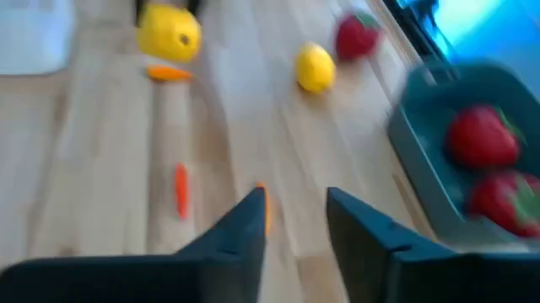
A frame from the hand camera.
### If the red tomato at (483, 143) were pushed toward the right edge of the photo, would it get horizontally farther from the lemon at (315, 66)?
Yes.

### In the camera view, does sliding the lemon at (315, 66) away from the red tomato at (483, 143) mean moving it left or right?
Left.

